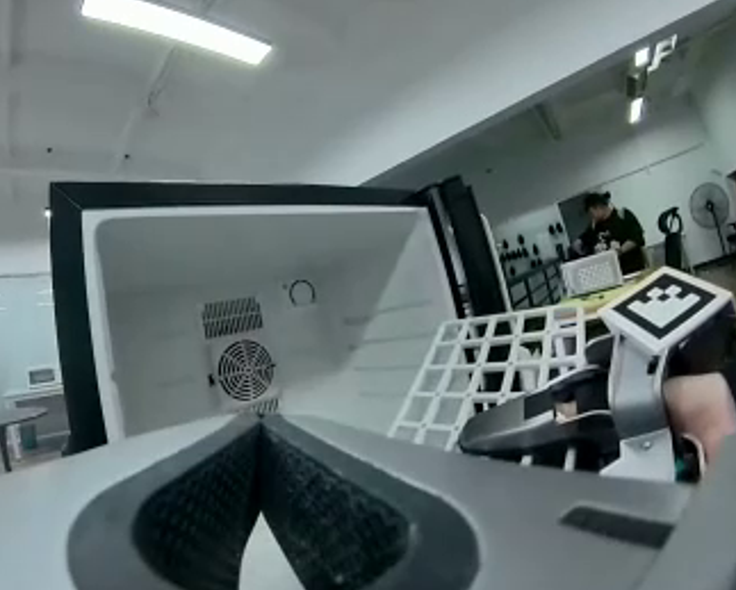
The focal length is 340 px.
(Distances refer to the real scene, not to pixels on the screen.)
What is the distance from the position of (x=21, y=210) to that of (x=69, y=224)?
18.526ft

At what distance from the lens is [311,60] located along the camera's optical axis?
10.067 ft

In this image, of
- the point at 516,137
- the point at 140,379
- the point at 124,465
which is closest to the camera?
the point at 124,465

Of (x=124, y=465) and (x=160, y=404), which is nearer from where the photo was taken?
(x=124, y=465)

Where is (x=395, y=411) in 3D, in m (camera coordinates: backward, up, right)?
(-0.500, -0.164, 0.042)

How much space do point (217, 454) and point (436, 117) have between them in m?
2.994

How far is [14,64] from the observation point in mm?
1477

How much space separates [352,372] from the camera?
552mm

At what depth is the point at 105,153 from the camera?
10.675ft

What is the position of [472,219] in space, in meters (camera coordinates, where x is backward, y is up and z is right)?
(-0.415, 0.086, 0.126)

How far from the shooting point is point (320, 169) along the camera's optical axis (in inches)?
133.59

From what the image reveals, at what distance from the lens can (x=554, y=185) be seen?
536.2 centimetres

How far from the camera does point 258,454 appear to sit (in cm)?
10.2

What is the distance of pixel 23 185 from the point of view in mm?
2945

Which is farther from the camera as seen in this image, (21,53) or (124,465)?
(21,53)

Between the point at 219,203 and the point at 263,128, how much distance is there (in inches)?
163.93

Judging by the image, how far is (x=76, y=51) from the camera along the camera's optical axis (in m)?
1.735

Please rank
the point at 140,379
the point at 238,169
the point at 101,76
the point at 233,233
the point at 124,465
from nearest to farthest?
the point at 124,465 < the point at 233,233 < the point at 140,379 < the point at 101,76 < the point at 238,169

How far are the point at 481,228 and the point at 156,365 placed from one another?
0.423 metres

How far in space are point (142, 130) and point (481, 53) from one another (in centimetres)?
365.1

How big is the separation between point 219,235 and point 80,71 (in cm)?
351.6

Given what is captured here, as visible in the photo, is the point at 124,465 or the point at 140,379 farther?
the point at 140,379

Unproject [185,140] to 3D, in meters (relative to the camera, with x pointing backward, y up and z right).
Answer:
(-3.644, 1.991, -2.237)
